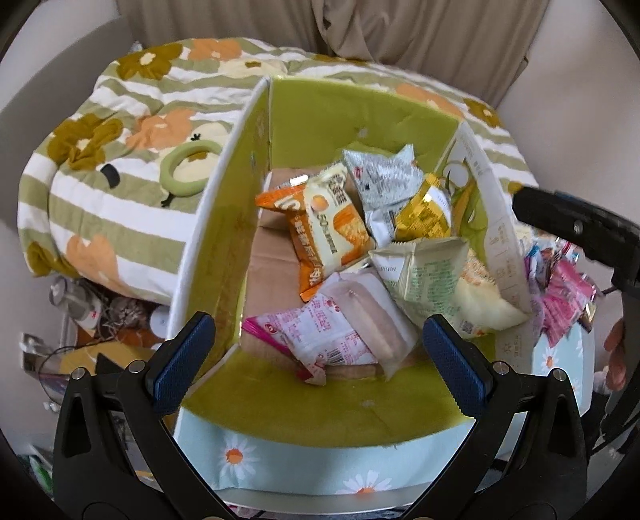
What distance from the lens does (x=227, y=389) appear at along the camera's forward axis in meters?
0.131

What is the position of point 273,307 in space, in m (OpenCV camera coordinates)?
(-0.045, 0.062, 0.233)

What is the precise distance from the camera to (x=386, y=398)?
15.3cm

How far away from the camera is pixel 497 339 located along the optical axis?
0.520 feet

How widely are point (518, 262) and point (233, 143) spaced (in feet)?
0.830

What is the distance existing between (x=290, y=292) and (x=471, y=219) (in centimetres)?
20.7

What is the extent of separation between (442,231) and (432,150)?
0.145m

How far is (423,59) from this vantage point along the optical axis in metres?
0.926

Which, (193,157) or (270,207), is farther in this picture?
(193,157)

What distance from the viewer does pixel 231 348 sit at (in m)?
0.196

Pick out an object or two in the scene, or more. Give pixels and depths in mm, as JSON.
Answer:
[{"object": "packets", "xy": [348, 235], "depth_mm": 222}]

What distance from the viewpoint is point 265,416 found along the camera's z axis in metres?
0.111

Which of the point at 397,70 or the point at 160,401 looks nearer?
the point at 160,401

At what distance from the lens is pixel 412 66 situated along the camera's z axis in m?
0.968

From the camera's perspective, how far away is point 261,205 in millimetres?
227

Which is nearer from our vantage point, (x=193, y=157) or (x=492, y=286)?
(x=492, y=286)

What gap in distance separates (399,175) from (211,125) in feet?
2.012

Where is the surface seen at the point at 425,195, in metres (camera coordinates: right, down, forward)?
(0.095, -0.043, 0.203)
